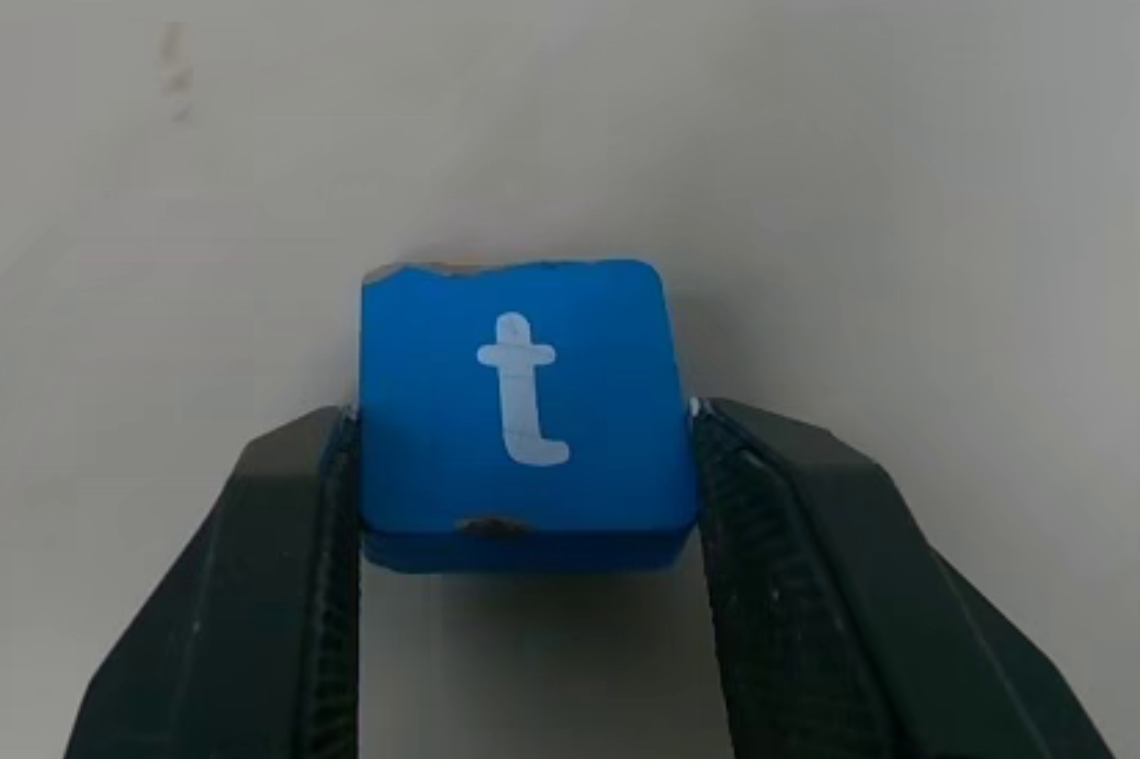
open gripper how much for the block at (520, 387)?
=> Just about 0.029 meters.
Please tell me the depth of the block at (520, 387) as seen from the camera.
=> I'd estimate 0.100 meters.
